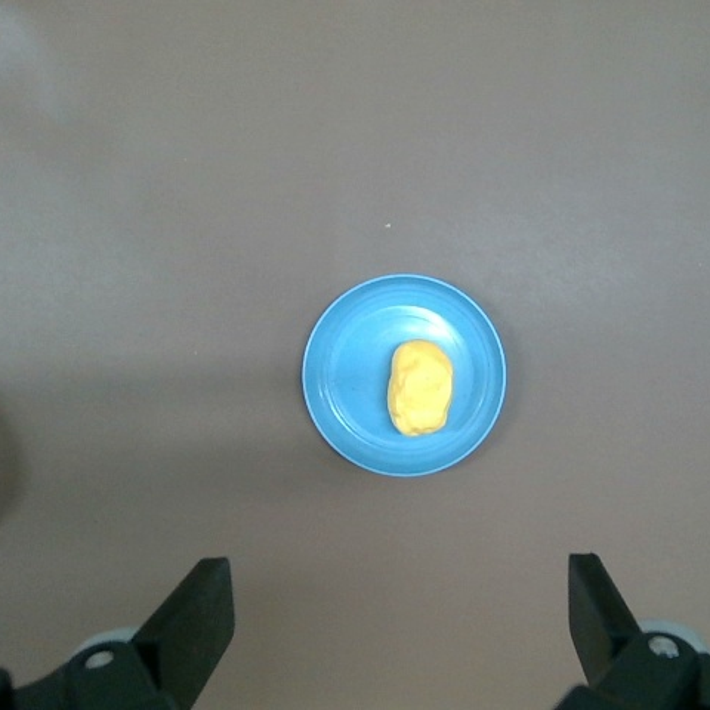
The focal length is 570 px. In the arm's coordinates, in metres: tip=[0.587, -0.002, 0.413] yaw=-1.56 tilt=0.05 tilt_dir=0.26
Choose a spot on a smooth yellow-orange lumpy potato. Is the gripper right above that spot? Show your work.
Smooth yellow-orange lumpy potato: pixel (420, 383)
Spot straight below the gripper: (428, 394)
Offset right in the picture ≈ -0.007 m
Offset up in the picture ≈ 0.009 m
Picture right, in the arm's axes = (cos(yaw), sin(yaw)) = (cos(-1.56), sin(-1.56)) = (0.011, -1.000)
Picture up, in the arm's axes = (-sin(yaw), cos(yaw)) = (1.000, 0.011)
Move = offset right · picture right + offset up · picture up = -0.007 · (0.011, -1.000) + 0.009 · (1.000, 0.011) = (0.009, 0.007) m
Target = tip + move = (0.587, -0.002) + (0.009, 0.007) = (0.596, 0.005) m
Distance to move = √(0.009² + 0.007²) = 0.011 m
Lined up (within 0.02 m)? 0.011 < 0.02, so yes
